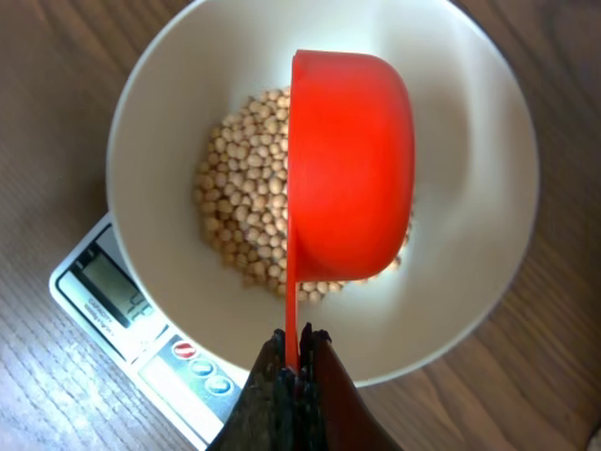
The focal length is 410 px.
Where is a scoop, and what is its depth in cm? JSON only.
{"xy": [351, 133], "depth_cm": 9.4}
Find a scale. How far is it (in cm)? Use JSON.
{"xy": [189, 382], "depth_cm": 23.9}
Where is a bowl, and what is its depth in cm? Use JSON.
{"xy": [395, 320], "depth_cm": 18.5}
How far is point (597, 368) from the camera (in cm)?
25.6
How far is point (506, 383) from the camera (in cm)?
25.6
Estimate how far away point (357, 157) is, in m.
0.093
